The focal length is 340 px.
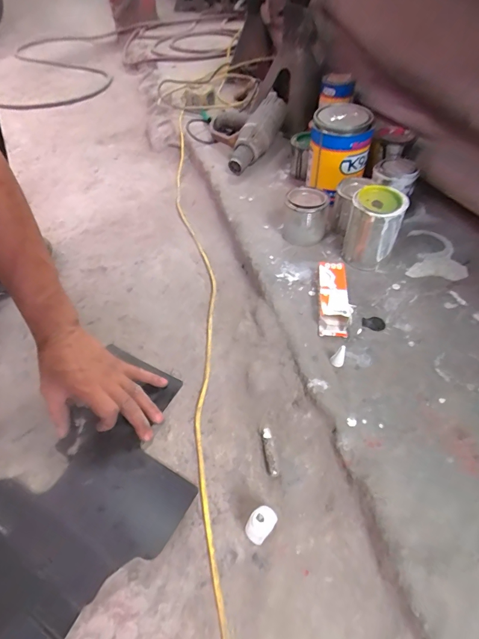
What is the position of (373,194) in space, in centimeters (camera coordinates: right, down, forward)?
(18.9, -17.7, 48.4)

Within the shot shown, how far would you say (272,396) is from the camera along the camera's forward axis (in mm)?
446

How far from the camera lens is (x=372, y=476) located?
0.350m

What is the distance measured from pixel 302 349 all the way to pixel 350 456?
0.472 feet

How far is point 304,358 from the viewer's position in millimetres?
446

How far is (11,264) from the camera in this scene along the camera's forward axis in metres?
0.379

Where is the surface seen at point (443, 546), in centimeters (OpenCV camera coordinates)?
(18.4, 20.5, 30.8)

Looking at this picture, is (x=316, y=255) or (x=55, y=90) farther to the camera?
(x=55, y=90)

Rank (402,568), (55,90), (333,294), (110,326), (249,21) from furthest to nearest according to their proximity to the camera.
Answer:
(55,90)
(249,21)
(110,326)
(333,294)
(402,568)

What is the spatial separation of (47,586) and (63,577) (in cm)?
1.6

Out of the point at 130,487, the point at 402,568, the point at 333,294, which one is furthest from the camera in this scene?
the point at 333,294

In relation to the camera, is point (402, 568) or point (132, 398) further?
point (132, 398)

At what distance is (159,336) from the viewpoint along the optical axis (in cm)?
54.1

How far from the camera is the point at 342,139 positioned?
0.544 metres

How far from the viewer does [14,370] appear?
1.666 feet

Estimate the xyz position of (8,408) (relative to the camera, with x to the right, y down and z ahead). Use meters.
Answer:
(-0.317, 0.123, 0.469)

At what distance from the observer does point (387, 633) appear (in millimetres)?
300

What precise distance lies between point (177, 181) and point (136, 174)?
0.124 metres

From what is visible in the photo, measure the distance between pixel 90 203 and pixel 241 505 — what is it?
715 millimetres

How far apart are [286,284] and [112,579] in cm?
41.6

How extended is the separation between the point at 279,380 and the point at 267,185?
0.428 meters

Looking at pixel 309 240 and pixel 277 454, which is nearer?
pixel 277 454

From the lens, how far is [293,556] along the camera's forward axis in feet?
1.135
